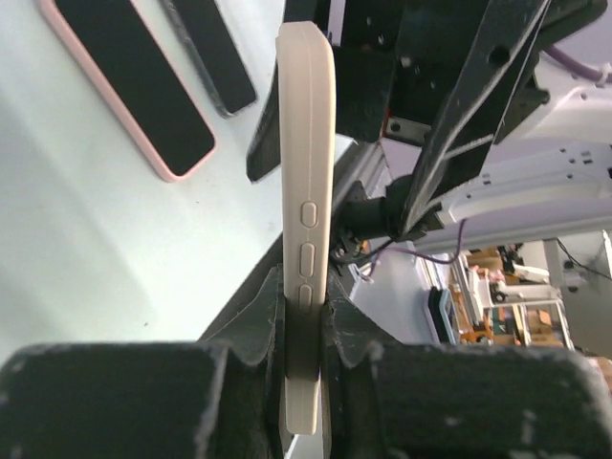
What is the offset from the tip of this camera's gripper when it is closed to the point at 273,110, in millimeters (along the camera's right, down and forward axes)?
(-15, -76, 28)

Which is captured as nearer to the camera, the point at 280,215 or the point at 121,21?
the point at 121,21

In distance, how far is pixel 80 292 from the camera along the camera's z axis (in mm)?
233

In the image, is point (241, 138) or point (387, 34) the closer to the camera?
point (387, 34)

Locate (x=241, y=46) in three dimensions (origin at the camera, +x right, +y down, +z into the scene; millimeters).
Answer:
(-80, -218, 434)

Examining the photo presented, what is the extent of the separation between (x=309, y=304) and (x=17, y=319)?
18.8 cm

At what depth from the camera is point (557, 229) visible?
770mm

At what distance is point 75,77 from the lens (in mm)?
255

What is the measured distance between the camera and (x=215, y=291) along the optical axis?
1.095ft

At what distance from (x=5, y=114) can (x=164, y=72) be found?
12.9cm

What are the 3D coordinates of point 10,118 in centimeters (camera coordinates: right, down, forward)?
(-17.5, -6.7, 21.7)

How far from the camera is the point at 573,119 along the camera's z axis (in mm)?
316

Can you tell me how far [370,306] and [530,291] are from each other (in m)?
1.104

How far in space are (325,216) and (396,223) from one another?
17.86 inches

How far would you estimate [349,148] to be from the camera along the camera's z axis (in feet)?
2.215

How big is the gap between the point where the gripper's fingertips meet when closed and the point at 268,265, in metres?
0.265

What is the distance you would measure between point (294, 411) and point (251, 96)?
0.369 m

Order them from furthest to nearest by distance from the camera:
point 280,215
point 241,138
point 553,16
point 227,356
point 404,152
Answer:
point 404,152
point 280,215
point 241,138
point 553,16
point 227,356

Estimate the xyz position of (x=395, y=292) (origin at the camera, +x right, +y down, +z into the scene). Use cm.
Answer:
(17.1, 11.8, 74.1)

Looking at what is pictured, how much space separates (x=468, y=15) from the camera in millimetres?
169

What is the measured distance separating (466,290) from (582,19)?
52.02 inches

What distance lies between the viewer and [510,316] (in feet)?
13.706

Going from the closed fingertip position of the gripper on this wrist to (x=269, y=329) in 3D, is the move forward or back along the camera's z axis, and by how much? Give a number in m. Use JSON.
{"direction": "back", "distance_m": 0.063}

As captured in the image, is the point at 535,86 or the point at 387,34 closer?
the point at 387,34

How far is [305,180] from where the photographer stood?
87mm

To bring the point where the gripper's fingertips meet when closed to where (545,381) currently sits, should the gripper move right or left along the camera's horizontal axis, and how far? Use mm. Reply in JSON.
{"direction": "right", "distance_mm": 22}

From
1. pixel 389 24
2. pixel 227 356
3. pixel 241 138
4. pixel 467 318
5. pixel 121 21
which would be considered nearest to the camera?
pixel 227 356
